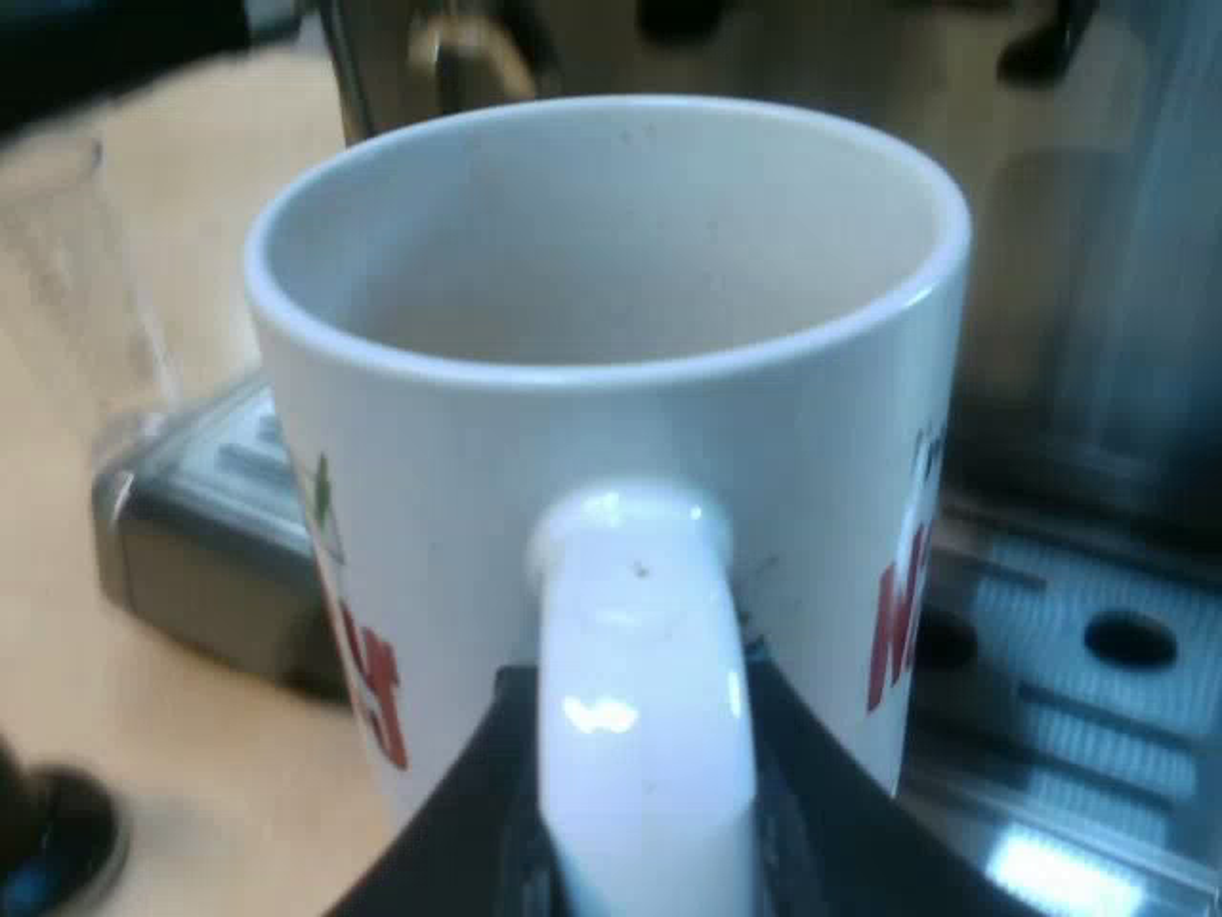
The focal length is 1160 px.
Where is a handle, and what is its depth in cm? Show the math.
Position in the image: (646, 753)
Edges: (540, 704), (748, 698)
Apparent size = sqrt((748 - 540)^2 + (704 - 698)^2) = 208 px
Actual size ≈ 1.7 cm
Distance from the camera = focal length * actual size / apparent size = 1160 * 1.7 / 208 = 9.5 cm
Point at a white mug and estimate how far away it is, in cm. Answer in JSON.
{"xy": [652, 390], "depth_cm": 11.6}
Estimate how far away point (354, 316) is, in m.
0.161
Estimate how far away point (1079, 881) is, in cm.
20.7
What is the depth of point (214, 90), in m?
0.697
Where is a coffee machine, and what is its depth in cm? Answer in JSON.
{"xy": [1066, 721], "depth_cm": 23.3}
